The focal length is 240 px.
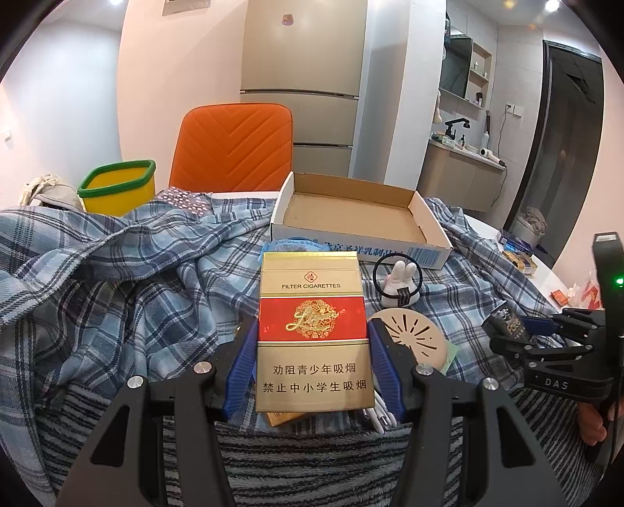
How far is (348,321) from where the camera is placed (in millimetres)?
115

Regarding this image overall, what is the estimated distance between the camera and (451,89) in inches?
47.87

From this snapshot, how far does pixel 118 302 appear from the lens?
17.7 cm

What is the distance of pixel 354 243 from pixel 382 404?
188 millimetres

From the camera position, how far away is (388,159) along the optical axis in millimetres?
1160

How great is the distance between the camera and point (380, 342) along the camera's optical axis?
9.6 centimetres

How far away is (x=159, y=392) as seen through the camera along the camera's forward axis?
0.06 metres

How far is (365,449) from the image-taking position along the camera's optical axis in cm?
10.0

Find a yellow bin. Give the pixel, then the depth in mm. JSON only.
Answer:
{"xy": [117, 187], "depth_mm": 251}

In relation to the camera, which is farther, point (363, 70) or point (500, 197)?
point (500, 197)

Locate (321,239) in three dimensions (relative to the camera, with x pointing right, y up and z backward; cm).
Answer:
(1.3, 2.4, -28.1)

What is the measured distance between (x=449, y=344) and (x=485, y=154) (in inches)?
76.30

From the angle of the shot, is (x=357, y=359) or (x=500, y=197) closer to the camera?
(x=357, y=359)

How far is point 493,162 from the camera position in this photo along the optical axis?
1291mm

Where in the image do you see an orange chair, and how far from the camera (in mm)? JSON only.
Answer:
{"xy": [234, 152], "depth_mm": 581}

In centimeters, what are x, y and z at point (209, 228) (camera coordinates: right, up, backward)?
(-14.3, 4.5, -31.5)

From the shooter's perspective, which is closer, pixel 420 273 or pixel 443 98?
pixel 420 273

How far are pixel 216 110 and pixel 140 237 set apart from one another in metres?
0.53

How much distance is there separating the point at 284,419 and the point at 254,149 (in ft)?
2.01
